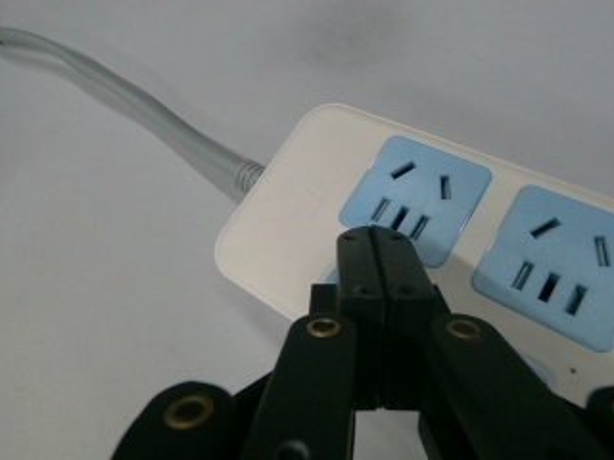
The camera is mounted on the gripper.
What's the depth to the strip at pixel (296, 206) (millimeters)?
The strip at pixel (296, 206) sits about 131 mm away.
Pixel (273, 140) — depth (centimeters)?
Close to 18.1 cm.
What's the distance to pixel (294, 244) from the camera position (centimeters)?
Depth: 12.5 cm.
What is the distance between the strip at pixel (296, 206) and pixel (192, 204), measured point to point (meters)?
Roughly 0.069 m.
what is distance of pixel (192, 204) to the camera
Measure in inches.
Depth: 7.2 in.
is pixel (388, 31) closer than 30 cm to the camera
yes
